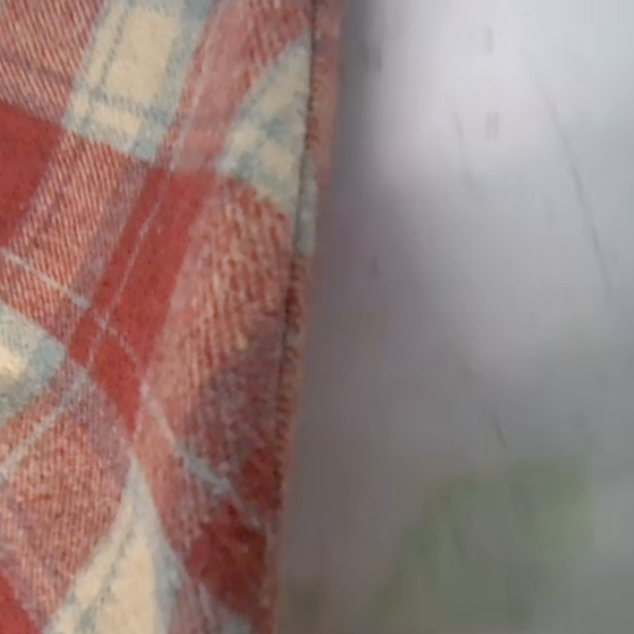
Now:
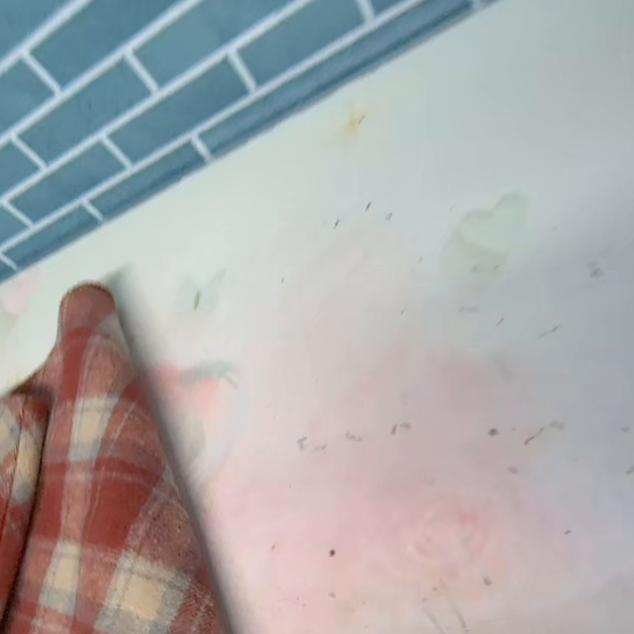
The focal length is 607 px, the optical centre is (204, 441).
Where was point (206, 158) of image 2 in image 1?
out of view
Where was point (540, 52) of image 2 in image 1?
out of view
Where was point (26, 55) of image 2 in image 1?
out of view
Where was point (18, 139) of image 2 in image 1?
out of view
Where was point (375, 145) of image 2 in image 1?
out of view
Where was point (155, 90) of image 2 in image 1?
out of view
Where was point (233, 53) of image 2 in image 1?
out of view
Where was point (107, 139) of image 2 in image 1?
out of view
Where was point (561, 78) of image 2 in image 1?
out of view
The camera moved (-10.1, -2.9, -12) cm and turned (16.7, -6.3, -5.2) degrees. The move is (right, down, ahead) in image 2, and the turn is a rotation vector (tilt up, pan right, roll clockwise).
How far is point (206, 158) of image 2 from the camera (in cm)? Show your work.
Match in image 1: out of view, so can't triangulate
Depth by eye ≈ 51.9 cm
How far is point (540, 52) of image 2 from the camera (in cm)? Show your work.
Match in image 1: out of view, so can't triangulate
Depth by eye ≈ 34.3 cm
